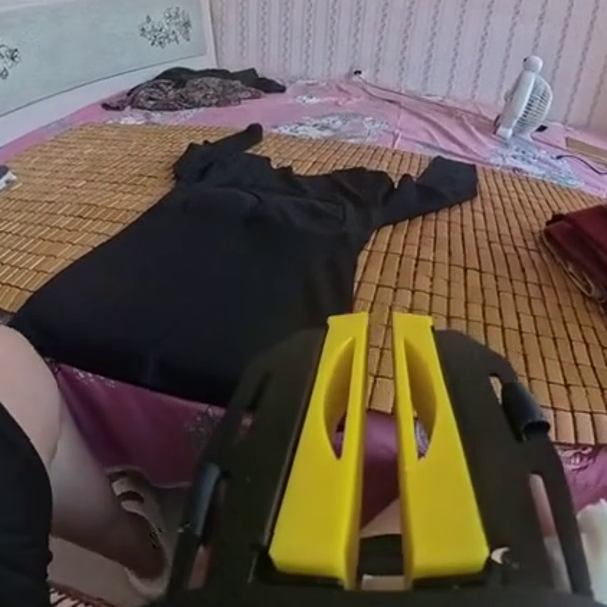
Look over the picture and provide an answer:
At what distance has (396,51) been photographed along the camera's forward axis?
2.72 m

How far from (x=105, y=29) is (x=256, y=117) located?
1.26 metres

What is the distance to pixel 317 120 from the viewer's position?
1875 millimetres

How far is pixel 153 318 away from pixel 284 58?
10.005ft

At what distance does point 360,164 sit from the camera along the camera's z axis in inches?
53.71

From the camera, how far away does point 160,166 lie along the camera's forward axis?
4.335 ft

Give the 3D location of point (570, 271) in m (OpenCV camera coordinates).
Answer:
(0.645, -0.083, 0.839)

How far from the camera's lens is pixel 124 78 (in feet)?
7.42

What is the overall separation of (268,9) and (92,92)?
1.63 meters

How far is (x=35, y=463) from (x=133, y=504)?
0.63 metres

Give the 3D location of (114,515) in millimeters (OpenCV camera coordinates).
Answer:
(-448, 470, 808)

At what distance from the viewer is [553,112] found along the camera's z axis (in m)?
2.52

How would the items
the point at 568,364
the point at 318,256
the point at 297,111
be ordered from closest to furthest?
the point at 568,364 < the point at 318,256 < the point at 297,111

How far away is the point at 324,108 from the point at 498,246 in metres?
1.53

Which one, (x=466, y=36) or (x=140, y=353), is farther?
(x=466, y=36)

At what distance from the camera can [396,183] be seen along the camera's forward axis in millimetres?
1238

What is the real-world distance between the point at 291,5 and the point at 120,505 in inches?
133.92

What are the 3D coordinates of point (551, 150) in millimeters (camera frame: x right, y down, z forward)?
(1292, -839, 1792)

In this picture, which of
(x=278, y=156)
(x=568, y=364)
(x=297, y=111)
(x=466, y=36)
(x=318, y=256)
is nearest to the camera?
(x=568, y=364)

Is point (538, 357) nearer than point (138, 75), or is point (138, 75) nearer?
point (538, 357)

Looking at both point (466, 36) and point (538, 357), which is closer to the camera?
point (538, 357)

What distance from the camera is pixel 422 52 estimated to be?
2.66 meters

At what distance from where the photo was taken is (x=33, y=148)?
1595mm
